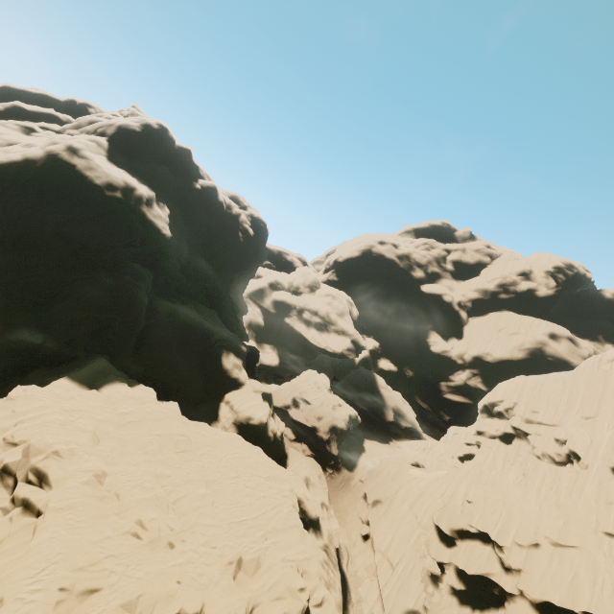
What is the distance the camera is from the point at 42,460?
1588cm

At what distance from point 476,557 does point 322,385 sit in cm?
3544

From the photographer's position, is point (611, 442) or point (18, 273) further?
point (611, 442)

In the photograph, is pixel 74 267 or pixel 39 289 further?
pixel 74 267

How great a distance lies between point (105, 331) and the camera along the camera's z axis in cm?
3102

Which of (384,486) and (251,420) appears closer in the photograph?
(251,420)

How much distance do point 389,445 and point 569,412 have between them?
31.7 metres

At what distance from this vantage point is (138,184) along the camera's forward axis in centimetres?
3666

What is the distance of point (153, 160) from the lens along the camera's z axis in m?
44.7

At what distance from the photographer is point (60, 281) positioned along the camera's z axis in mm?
30953

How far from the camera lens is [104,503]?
16312 millimetres

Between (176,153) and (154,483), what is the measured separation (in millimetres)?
48172

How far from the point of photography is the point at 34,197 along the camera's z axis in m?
29.8

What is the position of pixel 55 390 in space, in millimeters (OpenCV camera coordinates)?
(-17380, 5793, 21188)

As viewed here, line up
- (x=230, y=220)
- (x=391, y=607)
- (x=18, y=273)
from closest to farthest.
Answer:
(x=18, y=273) → (x=391, y=607) → (x=230, y=220)

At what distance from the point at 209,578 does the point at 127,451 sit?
979 centimetres

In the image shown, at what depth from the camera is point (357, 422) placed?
6216cm

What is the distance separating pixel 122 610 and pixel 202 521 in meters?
6.88

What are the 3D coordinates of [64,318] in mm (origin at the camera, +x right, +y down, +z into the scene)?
(-22575, 1118, 28609)

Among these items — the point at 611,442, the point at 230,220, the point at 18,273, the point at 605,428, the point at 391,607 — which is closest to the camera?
the point at 18,273

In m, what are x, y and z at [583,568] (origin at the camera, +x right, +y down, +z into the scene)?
(23.37, 22.07, 25.92)

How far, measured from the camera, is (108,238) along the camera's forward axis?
107 ft

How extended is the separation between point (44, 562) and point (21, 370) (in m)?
19.6
